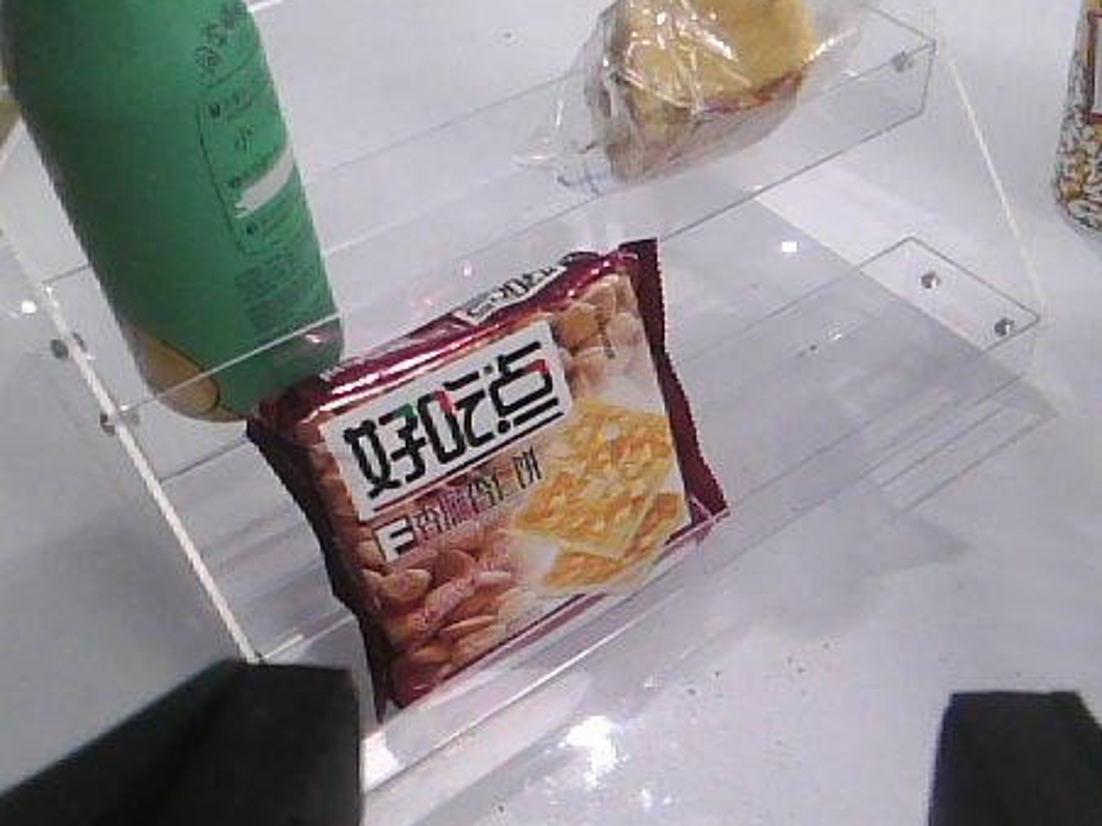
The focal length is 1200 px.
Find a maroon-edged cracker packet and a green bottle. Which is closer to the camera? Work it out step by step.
Maroon-edged cracker packet: at (494, 472), depth: about 38.4 cm
Green bottle: at (140, 81), depth: about 30.3 cm
Comparison: 30.3 < 38.4
Closer to the camera: green bottle
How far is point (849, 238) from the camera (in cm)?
60.5
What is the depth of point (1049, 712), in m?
0.105
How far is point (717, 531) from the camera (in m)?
0.476
